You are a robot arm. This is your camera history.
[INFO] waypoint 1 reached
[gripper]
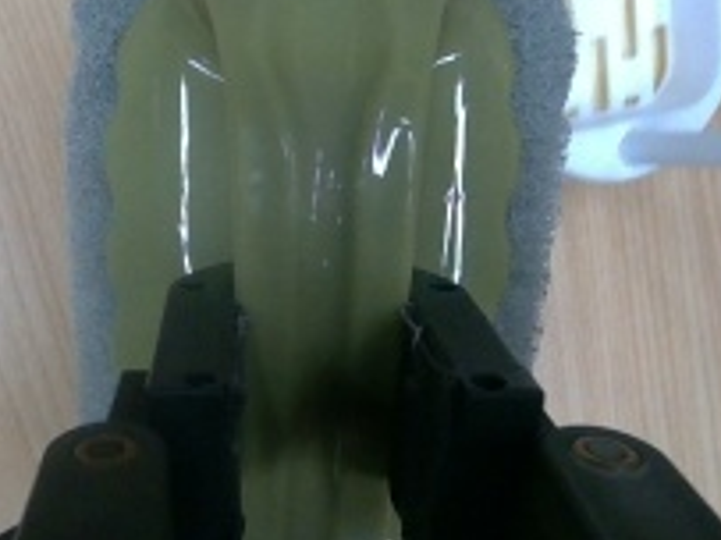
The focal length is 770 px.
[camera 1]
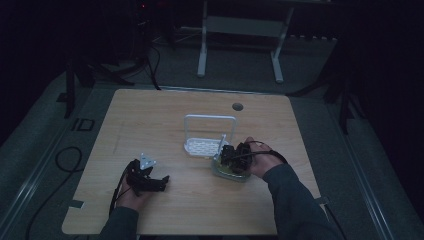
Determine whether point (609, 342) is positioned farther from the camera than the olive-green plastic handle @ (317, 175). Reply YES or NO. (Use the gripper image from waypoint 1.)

YES

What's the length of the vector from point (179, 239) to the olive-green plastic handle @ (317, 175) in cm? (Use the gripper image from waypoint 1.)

Somewhere around 2.4 cm.

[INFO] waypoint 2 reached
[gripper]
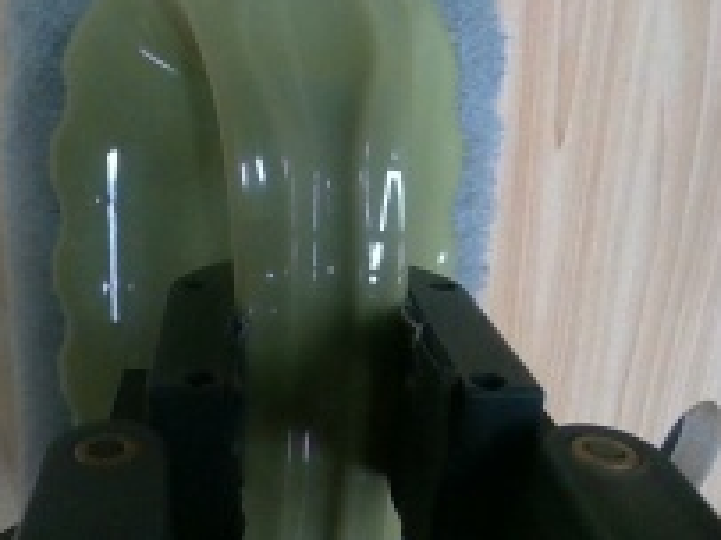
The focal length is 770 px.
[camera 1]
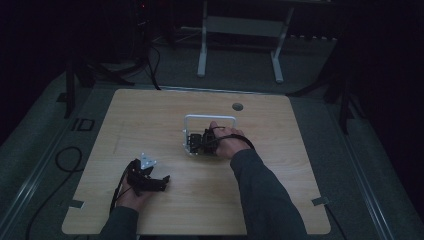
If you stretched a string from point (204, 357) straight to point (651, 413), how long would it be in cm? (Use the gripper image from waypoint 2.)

27.3 cm

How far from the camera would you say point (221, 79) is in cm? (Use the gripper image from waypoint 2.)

Its depth is about 8.9 cm.

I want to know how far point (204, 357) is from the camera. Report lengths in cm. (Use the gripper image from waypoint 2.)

It's roughly 7.9 cm from the lens.

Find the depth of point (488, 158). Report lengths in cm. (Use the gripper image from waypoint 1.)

Looks like 11.5 cm.

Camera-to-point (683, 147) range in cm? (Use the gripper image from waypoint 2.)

Depth: 27.5 cm.

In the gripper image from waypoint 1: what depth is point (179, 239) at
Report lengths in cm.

It's about 10.4 cm away.

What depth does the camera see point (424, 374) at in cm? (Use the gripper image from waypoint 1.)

It's roughly 8.6 cm from the lens.

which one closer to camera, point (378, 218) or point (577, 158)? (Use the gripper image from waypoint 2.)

Should be point (378, 218).

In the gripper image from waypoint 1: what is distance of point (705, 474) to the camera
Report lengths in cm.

Estimated at 25.3 cm.

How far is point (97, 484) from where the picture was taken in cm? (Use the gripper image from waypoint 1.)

That's 6.3 cm.

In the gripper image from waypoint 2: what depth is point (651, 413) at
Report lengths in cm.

Point (651, 413) sits about 31.6 cm away.

